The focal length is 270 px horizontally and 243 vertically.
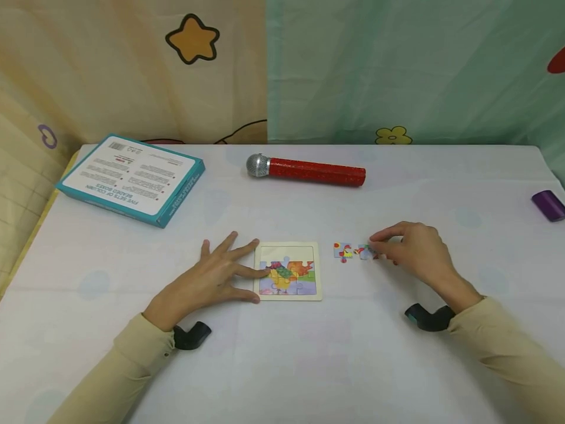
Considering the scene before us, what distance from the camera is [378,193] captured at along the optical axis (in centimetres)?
55.3

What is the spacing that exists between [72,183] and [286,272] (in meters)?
0.44

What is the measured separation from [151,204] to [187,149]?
0.637 feet

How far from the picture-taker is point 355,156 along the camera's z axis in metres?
0.59

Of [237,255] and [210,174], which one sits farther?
[210,174]

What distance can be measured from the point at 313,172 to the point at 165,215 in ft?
0.97

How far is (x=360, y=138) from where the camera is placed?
0.68 metres

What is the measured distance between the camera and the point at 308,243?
0.48m

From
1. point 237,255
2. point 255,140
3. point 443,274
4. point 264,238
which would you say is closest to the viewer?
point 443,274

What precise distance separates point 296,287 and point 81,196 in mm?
439

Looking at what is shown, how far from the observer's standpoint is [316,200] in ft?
1.76

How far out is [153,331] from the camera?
1.058 feet

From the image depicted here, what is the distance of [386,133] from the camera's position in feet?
2.13

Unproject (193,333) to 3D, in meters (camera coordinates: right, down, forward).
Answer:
(-0.125, 0.190, 0.380)

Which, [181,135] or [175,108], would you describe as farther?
[181,135]

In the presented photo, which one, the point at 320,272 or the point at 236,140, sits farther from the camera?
the point at 236,140

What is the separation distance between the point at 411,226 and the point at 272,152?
324 millimetres

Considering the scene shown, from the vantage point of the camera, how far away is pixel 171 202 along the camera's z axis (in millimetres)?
494

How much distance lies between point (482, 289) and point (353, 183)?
28.5cm

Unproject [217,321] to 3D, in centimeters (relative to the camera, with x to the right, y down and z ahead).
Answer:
(-9.9, 18.3, 41.1)

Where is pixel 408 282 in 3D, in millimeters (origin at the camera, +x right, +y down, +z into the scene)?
(205, 128, 454)

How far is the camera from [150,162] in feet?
1.75

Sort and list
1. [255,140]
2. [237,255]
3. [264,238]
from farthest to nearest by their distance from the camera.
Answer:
[255,140]
[264,238]
[237,255]
